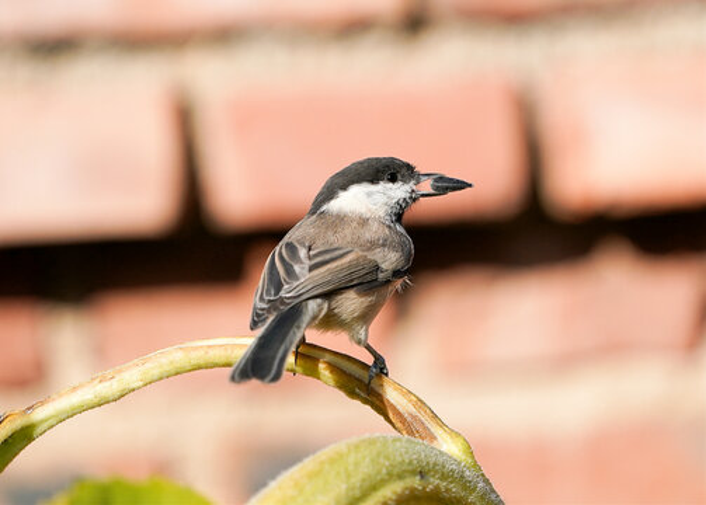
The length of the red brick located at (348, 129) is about 20.5 centimeters.
